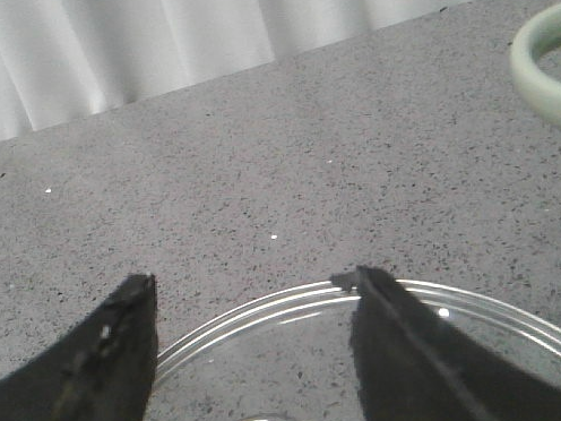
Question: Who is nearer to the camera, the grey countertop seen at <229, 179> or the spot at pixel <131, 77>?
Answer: The grey countertop seen at <229, 179> is the nearer one.

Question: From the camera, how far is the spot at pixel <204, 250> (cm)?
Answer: About 34.9 cm from the camera.

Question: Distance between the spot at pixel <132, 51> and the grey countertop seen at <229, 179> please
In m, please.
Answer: It comes to 0.243 m.

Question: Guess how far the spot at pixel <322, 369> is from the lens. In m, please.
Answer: 0.253 m, roughly.

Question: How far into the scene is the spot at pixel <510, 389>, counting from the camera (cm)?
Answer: I'd estimate 7.1 cm.

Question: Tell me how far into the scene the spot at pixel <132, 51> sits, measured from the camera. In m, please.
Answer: It's 0.565 m away.

